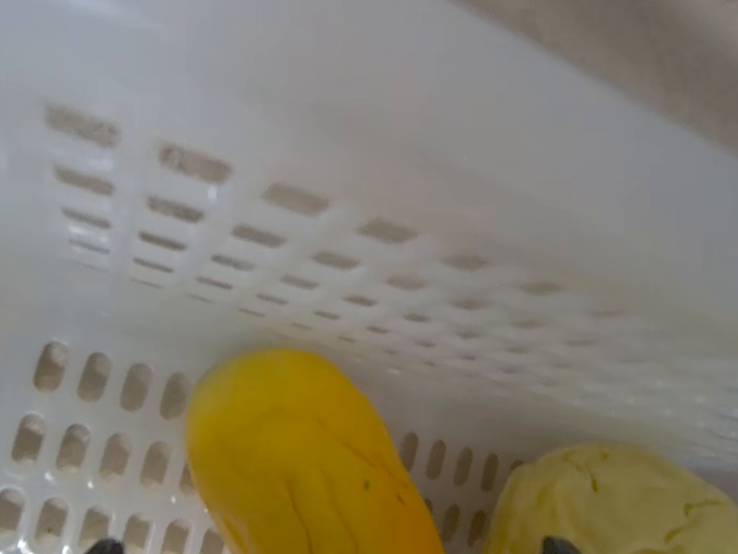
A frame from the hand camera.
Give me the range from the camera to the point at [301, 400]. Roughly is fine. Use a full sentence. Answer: The distance between the camera and the point at [301, 400] comes out to 113 mm.
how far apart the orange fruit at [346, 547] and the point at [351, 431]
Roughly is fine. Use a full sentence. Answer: In the real scene, the orange fruit at [346, 547] and the point at [351, 431] are separated by 21 mm, point to point.
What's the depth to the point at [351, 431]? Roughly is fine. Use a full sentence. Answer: The range from the camera to the point at [351, 431] is 114 mm.
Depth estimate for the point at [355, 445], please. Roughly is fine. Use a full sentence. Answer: The distance between the lens and the point at [355, 445] is 112 mm.
